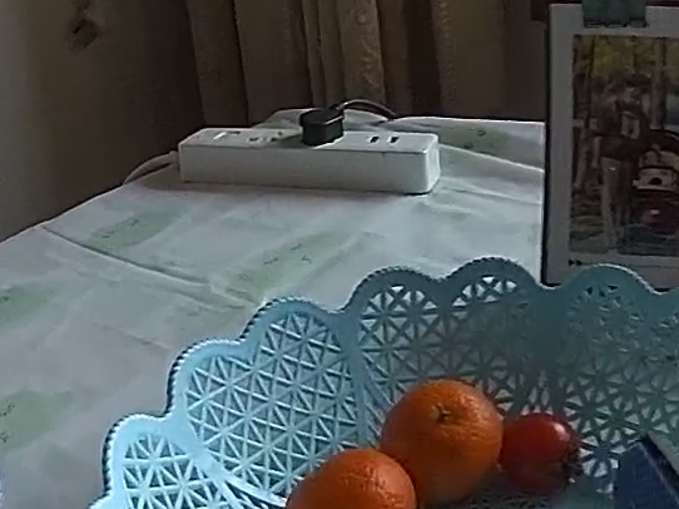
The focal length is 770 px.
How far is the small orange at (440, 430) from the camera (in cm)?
24.6
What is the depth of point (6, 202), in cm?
79.6
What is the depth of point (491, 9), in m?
0.785
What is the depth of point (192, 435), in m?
0.226
